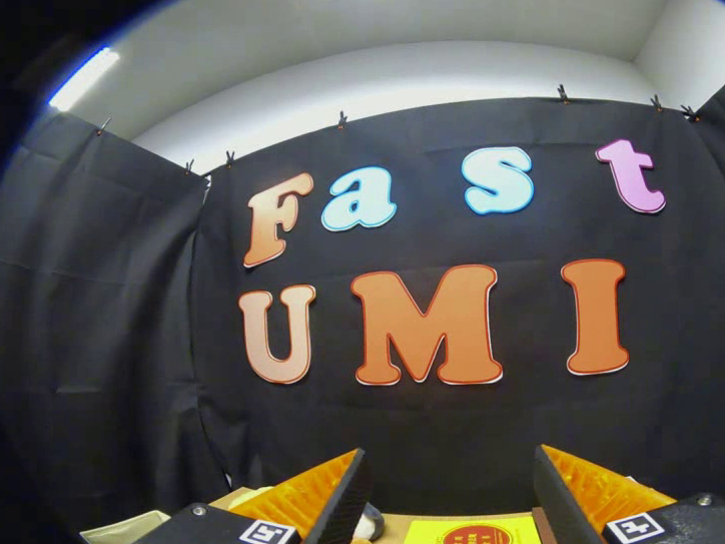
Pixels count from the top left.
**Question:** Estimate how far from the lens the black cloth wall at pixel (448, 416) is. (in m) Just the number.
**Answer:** 0.700

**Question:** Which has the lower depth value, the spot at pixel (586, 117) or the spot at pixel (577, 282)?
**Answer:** spot at pixel (577, 282)

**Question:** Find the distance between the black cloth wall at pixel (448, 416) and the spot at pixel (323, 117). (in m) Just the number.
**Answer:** 1.284

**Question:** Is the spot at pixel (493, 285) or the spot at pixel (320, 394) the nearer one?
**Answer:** spot at pixel (493, 285)

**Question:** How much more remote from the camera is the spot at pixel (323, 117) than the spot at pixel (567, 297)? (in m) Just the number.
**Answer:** 0.541

